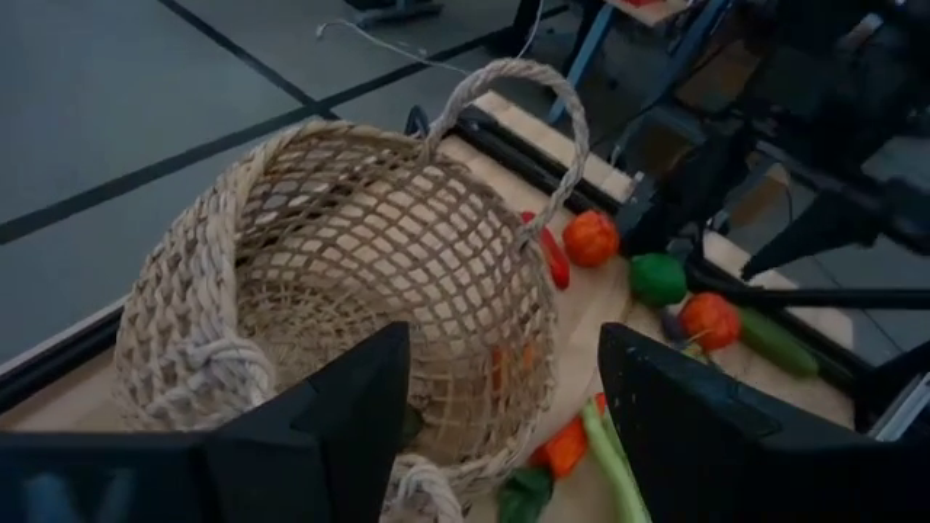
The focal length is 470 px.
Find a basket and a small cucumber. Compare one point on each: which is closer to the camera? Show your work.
Basket: pixel (346, 237), depth ≈ 53.4 cm
Small cucumber: pixel (766, 339), depth ≈ 65.9 cm
Depths: 53.4 < 65.9
Closer to the camera: basket
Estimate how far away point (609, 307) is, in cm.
64.0
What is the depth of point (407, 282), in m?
0.538
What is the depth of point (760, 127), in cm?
34.3
